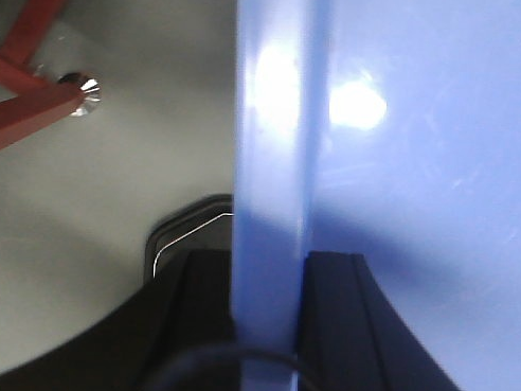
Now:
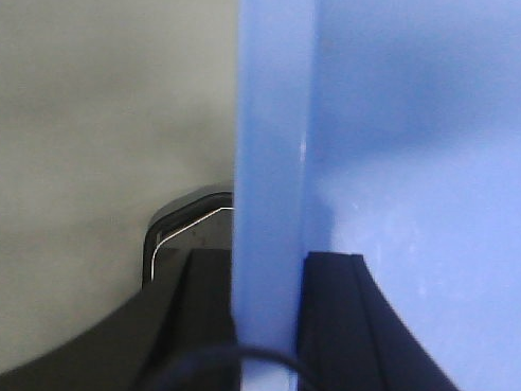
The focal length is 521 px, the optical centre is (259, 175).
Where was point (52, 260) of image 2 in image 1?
[52, 265]
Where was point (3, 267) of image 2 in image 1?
[3, 273]
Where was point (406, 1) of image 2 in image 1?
out of view
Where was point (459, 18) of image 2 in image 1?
out of view
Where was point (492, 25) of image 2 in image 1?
out of view
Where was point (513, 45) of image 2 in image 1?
out of view
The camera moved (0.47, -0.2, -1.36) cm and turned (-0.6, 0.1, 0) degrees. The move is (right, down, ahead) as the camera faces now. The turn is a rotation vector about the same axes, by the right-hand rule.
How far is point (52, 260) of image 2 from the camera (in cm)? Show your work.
Match in image 1: (52, 265)
Lens distortion: small
With the camera's turn undone = (52, 265) rotated by (0.6, -0.1, 0) degrees = (51, 259)
Parallax in x = 51 - 52 = -1 px, too small to triangulate
Depth by eye ~ 95.8 cm
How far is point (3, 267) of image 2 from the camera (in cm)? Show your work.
Match in image 1: (3, 273)
Lens distortion: small
With the camera's turn undone = (3, 273) rotated by (0.6, -0.1, 0) degrees = (2, 267)
Parallax in x = 2 - 3 = -1 px, too small to triangulate
Depth by eye ~ 95.0 cm
